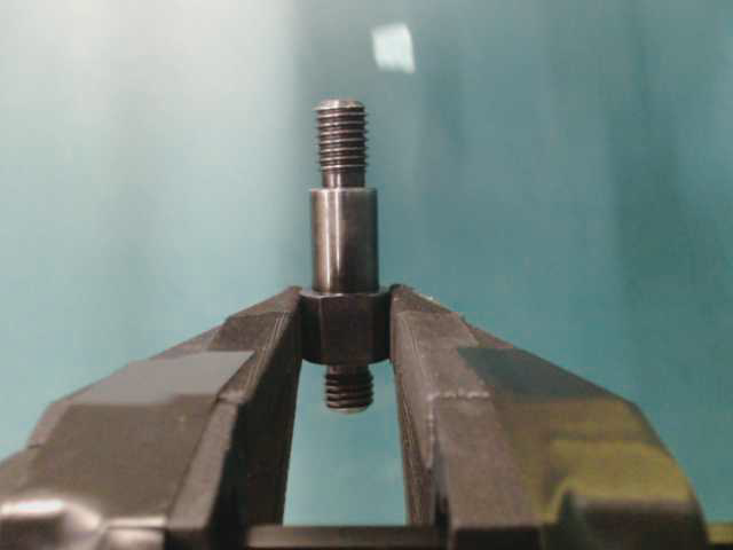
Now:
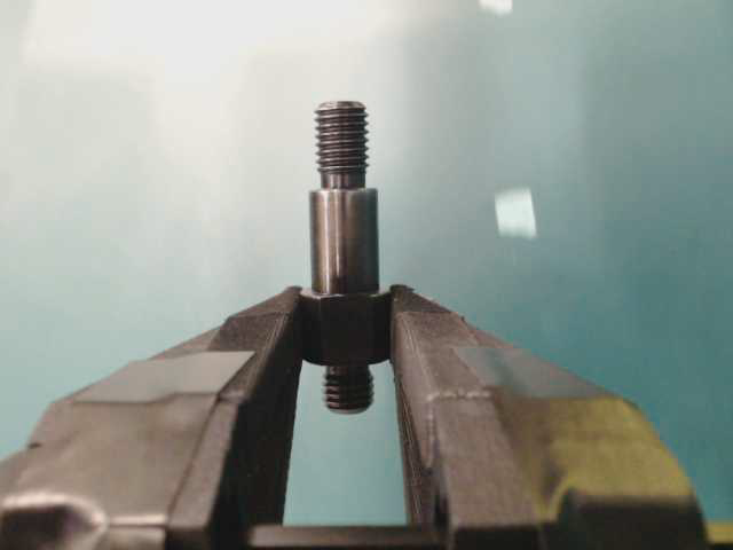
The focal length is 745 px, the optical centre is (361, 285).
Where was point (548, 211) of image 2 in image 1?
[432, 50]
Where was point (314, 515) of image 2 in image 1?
hidden
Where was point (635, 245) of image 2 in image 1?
[513, 85]
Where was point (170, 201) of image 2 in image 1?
[49, 36]
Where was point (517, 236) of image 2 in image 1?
[401, 76]
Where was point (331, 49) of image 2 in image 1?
out of view
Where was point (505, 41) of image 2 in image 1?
out of view
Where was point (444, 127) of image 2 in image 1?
out of view
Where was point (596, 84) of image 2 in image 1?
out of view
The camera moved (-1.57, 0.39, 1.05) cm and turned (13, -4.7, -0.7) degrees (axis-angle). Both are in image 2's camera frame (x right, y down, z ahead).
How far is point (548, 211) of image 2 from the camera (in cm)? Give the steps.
Same point in image 1: (432, 50)
Lens distortion: small
Without the rotation = (432, 50) rotated by (-13, 4.7, 0.7) degrees = (492, 226)
Disparity in x = 492 - 548 = -56 px
Pixels from centre = 492 - 361 = 131 px
Depth = (focal length · move right - pixels from centre · move ahead) / disparity = (745 · (-1.57) - 131 · 1.05) / (-56) = (-1169.65 - 137.55) / (-56) = -1307.2 / (-56) = 23.3 cm
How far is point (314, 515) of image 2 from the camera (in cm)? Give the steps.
Same point in image 1: hidden, so can't triangulate
Estimated depth ≈ 20.9 cm
